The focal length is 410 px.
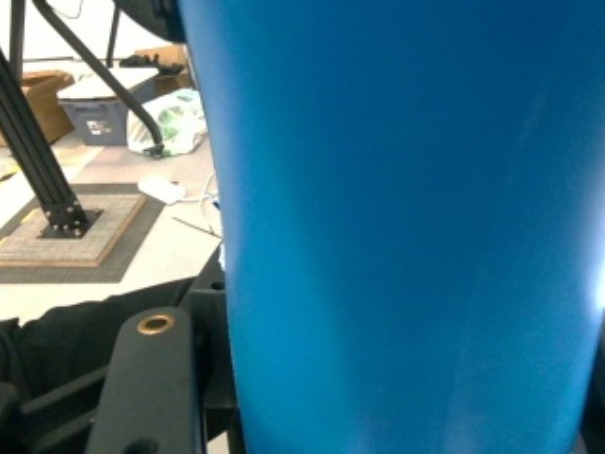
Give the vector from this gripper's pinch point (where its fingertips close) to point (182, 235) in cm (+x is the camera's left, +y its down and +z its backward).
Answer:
(47.4, 2.4, -149.3)

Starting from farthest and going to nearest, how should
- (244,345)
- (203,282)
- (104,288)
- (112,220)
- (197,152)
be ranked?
(197,152) → (112,220) → (104,288) → (203,282) → (244,345)

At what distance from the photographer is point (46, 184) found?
1.513 metres

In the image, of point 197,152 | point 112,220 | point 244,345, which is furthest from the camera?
point 197,152

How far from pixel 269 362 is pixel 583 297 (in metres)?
0.044

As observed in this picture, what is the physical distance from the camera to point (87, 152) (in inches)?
90.48

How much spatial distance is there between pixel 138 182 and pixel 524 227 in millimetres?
2094

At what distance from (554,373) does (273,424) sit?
0.044 m

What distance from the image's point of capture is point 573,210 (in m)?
0.043

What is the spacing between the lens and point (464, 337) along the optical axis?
50 mm

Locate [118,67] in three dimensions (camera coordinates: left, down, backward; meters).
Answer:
(1.179, -1.026, -2.692)

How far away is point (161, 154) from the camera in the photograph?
7.281 feet

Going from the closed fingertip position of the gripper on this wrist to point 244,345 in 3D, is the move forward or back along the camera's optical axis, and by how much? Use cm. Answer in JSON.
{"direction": "back", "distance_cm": 4.5}

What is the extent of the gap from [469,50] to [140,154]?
2.399 m

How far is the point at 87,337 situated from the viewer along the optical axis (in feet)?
1.317

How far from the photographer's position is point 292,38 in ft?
0.127

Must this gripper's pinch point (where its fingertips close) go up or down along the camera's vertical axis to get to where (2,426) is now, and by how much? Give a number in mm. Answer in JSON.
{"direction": "down", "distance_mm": 19}

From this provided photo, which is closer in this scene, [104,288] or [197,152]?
[104,288]

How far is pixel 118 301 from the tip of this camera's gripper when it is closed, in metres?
0.395

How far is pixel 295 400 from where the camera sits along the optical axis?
61mm

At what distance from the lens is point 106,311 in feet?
1.386

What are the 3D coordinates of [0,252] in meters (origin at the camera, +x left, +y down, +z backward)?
(1.133, 0.096, -1.600)

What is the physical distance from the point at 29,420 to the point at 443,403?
2.50 inches

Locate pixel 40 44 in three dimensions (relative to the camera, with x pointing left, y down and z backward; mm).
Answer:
(1983, -1387, -3212)

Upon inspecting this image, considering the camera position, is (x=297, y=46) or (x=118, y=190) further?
(x=118, y=190)

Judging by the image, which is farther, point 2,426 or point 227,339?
point 227,339

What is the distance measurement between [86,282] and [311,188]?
62.36 inches
